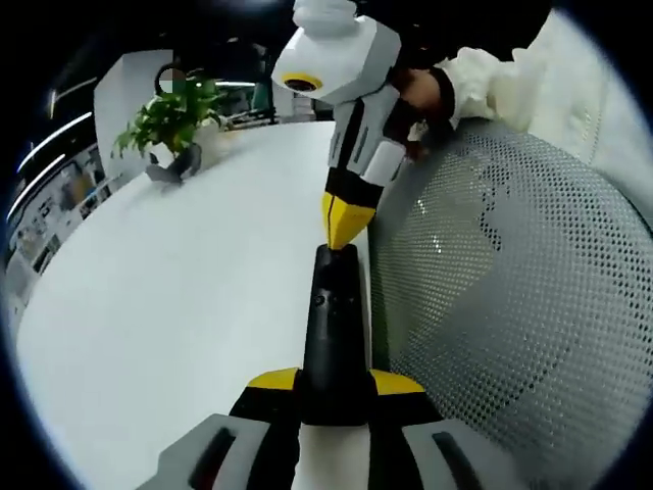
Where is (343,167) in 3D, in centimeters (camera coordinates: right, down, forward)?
(0.4, -7.4, 15.7)

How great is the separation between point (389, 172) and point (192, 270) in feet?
0.681

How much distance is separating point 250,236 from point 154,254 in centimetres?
14.6

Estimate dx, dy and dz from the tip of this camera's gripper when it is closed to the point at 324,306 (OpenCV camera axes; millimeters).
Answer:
(-5, -23, 9)

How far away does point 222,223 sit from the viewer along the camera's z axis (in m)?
0.256

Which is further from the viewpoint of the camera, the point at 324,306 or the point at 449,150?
the point at 449,150

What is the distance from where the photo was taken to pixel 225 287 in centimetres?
17.4

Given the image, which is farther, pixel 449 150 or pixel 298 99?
pixel 298 99

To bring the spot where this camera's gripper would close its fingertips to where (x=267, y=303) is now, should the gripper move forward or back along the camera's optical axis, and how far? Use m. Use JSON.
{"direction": "forward", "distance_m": 0.038}

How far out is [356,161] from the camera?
5.28 inches

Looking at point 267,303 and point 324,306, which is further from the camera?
point 267,303

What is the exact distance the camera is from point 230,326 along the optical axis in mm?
145

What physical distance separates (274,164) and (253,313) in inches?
15.45

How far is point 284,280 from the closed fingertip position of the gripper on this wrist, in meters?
0.080

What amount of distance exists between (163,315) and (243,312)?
0.086 meters

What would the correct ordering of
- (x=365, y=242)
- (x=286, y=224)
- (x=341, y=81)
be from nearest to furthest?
(x=341, y=81)
(x=365, y=242)
(x=286, y=224)

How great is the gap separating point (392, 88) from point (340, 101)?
0.167 ft

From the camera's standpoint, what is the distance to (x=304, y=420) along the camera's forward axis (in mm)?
93

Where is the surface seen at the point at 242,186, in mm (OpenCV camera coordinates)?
(-174, -139, 349)

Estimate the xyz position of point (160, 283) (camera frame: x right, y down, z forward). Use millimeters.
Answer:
(-191, 23, 174)

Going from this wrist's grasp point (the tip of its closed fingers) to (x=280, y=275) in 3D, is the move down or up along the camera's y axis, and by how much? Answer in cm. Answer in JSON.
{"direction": "up", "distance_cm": 3.9}

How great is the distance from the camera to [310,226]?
24.3 centimetres

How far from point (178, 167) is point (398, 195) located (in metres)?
0.569

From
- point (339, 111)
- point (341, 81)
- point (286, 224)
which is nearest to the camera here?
point (341, 81)

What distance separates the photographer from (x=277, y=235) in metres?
0.231

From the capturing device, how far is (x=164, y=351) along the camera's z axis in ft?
0.394

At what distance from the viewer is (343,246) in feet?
0.584
